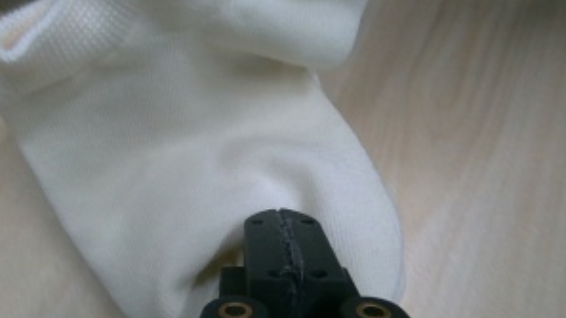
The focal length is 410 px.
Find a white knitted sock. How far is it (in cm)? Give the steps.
Position in the image: (181, 132)
Endpoints: (41, 181), (356, 141)
Span in the image = √((356 − 41)² + (181 − 141)²) = 318 px
Physical span ≈ 8.1 cm
Distance = focal length × physical span / span in the image = 410 × 8.1 / 318 = 10.4 cm
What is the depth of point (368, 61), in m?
0.151
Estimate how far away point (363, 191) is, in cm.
10.5
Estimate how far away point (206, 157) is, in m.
0.101
